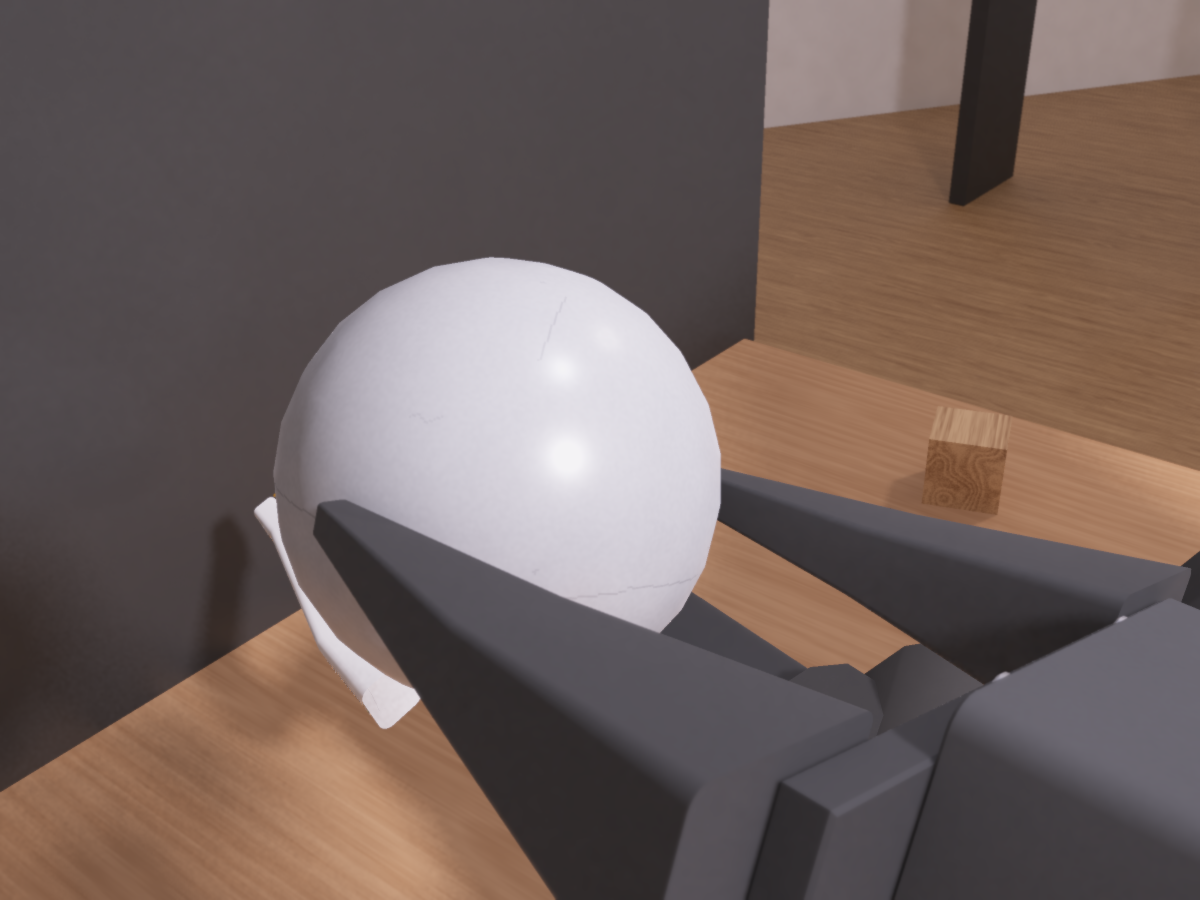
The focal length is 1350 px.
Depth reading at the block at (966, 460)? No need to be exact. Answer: 67 cm.
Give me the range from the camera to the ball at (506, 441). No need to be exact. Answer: 17 cm.
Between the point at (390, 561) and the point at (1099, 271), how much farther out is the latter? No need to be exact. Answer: 267 cm.
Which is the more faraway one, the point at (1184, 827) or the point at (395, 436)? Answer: The point at (395, 436).
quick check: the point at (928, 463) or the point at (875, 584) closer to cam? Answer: The point at (875, 584).
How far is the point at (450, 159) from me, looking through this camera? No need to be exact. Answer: 61 cm.
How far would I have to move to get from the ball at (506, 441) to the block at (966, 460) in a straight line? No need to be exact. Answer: 53 cm.
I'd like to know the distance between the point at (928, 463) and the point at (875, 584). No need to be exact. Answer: 49 cm.
